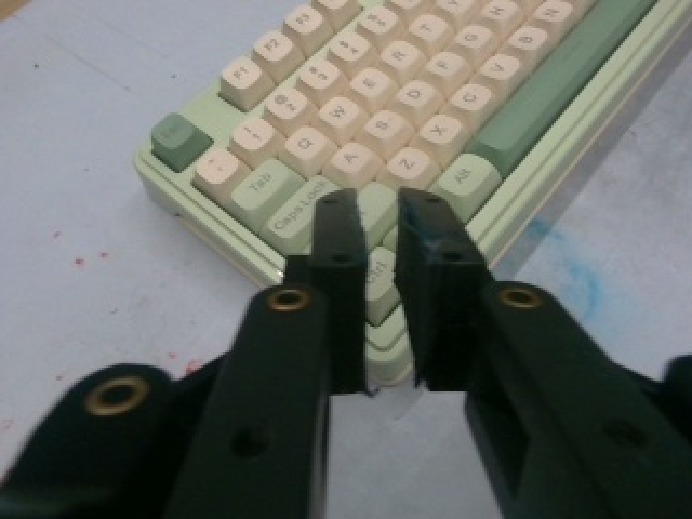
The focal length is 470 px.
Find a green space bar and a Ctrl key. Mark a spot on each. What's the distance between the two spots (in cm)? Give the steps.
Green space bar: at (509, 135), depth ≈ 16.6 cm
Ctrl key: at (182, 141), depth ≈ 18.2 cm
Difference in the image plane ≈ 12.2 cm
Depth difference = 18.2 − 16.6 = 1.6 cm
Total distance = √(difference in the image plane² + depth difference²) = √(12.2² + 1.6²) = 12.3 cm
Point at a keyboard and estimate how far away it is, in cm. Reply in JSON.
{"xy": [448, 98], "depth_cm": 18.3}
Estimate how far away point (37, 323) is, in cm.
19.9
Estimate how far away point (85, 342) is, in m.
0.190
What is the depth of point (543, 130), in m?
0.174
